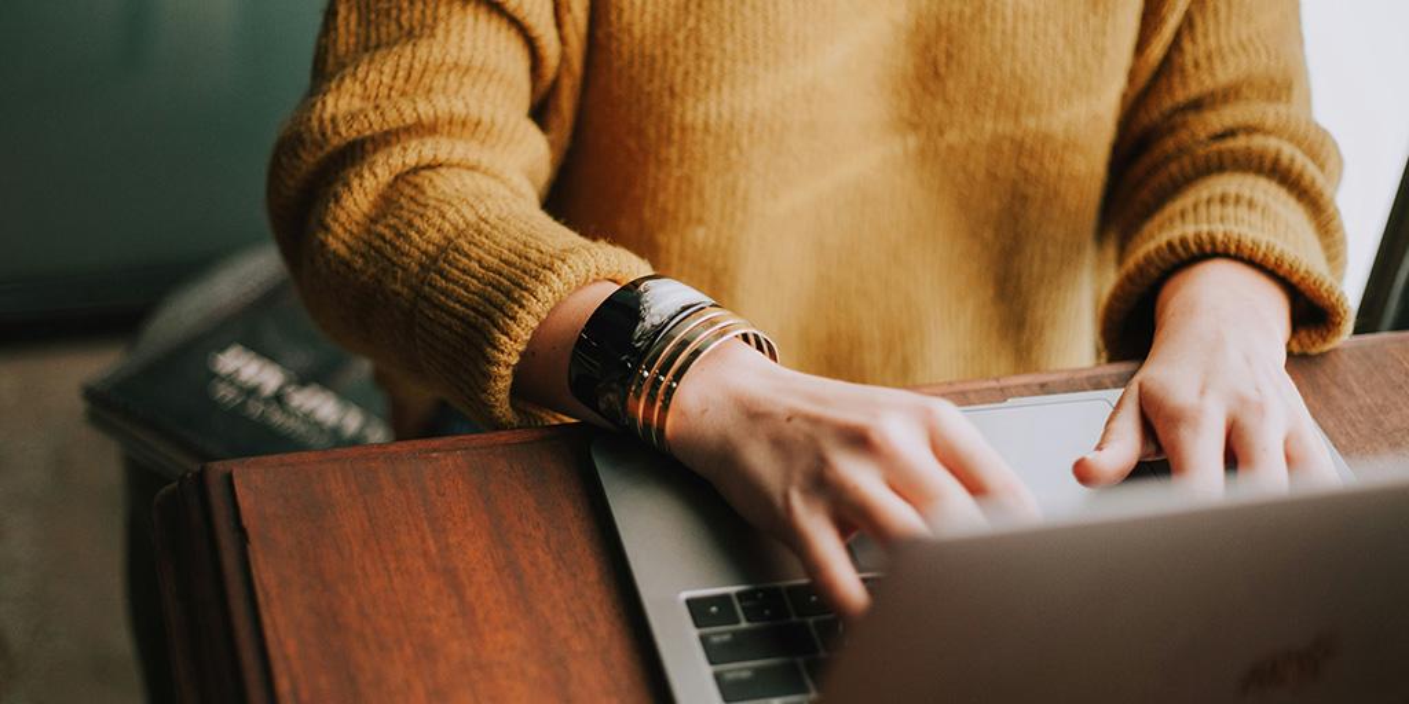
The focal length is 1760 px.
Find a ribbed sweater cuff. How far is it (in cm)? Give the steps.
Pixel: (1243, 238)
Opposite edges: (1119, 272), (1342, 249)
Size in the image = sqrt((1342 - 1119)**2 + (272 - 249)**2) = 224 px
Real size ~ 9.9 cm
Distance = focal length * real size / size in the image = 1760 * 9.9 / 224 = 77.8 cm
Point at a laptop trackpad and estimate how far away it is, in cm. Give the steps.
Pixel: (1031, 453)
Opposite edges: (853, 556), (1117, 393)
Size in the image = sqrt((1117 - 853)**2 + (556 - 393)**2) = 310 px
Real size ~ 12.0 cm
Distance = focal length * real size / size in the image = 1760 * 12.0 / 310 = 68.1 cm
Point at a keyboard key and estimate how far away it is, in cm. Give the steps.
Pixel: (758, 642)
Opposite edges: (701, 644), (816, 641)
Size in the image = sqrt((816 - 701)**2 + (644 - 641)**2) = 115 px
Real size ~ 3.8 cm
Distance = focal length * real size / size in the image = 1760 * 3.8 / 115 = 58.2 cm
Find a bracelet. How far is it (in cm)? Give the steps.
Pixel: (650, 351)
Opposite edges: (578, 399), (717, 305)
Size in the image = sqrt((717 - 578)**2 + (399 - 305)**2) = 168 px
Real size ~ 6.3 cm
Distance = focal length * real size / size in the image = 1760 * 6.3 / 168 = 66.0 cm
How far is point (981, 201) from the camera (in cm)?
90.9
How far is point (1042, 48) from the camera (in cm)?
85.0
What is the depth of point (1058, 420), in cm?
68.7
